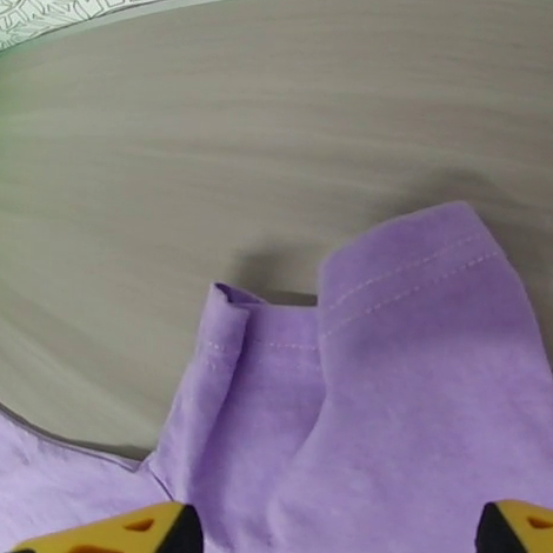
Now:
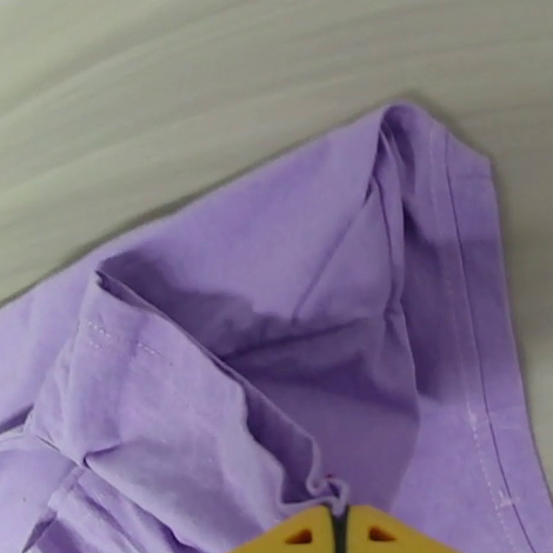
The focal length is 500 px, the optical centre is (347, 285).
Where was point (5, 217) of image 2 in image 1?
hidden
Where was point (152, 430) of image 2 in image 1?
out of view
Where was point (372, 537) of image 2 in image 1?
on the gripper
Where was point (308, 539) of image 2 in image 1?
on the gripper
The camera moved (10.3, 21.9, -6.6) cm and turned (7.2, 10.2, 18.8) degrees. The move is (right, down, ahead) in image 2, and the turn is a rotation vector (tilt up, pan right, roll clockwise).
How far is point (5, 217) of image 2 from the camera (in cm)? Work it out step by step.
Same point in image 1: hidden, so can't triangulate
Depth ~ 22.8 cm
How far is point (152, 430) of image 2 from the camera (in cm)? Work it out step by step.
Same point in image 1: out of view, so can't triangulate
Depth ~ 17.5 cm
